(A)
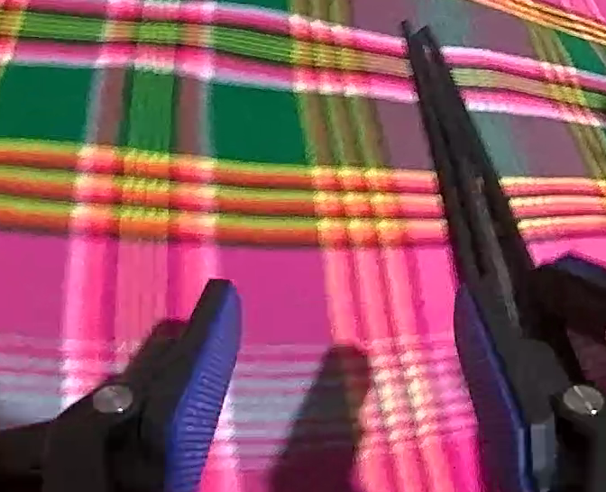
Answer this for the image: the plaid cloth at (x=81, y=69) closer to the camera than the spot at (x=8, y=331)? No.
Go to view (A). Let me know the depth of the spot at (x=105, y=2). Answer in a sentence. The z-distance from the camera to the spot at (x=105, y=2) is 194 mm.
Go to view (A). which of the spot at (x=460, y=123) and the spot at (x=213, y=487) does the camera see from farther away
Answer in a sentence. From the camera's viewpoint, the farther of the spot at (x=460, y=123) and the spot at (x=213, y=487) is the spot at (x=460, y=123).
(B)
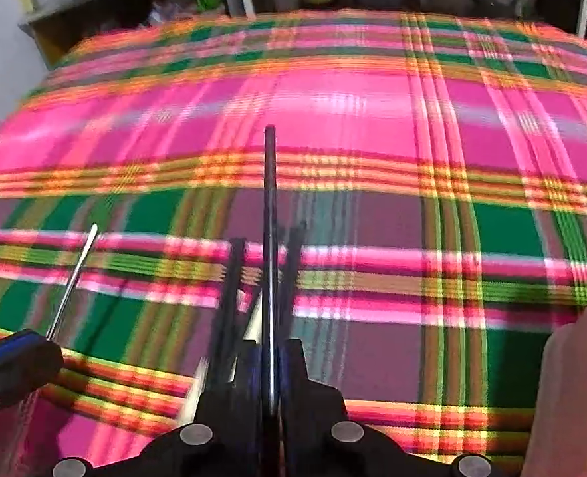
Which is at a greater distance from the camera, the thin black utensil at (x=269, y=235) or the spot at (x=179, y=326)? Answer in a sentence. Between the thin black utensil at (x=269, y=235) and the spot at (x=179, y=326), the object deeper in the scene is the spot at (x=179, y=326).
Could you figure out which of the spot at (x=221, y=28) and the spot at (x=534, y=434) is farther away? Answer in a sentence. From the camera's viewpoint, the farther of the spot at (x=221, y=28) and the spot at (x=534, y=434) is the spot at (x=221, y=28).
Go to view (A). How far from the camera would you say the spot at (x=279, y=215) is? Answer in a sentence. The photo places the spot at (x=279, y=215) at a depth of 175 mm.
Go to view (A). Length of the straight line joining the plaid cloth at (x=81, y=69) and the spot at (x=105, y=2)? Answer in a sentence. A straight line from the plaid cloth at (x=81, y=69) to the spot at (x=105, y=2) would be 38 mm long.
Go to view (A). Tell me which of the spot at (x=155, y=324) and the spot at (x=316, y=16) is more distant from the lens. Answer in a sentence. In terms of distance to the camera, between the spot at (x=155, y=324) and the spot at (x=316, y=16) the larger belongs to the spot at (x=316, y=16).
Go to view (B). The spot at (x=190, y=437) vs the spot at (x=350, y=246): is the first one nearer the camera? Yes.
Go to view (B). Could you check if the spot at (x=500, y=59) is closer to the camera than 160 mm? No.
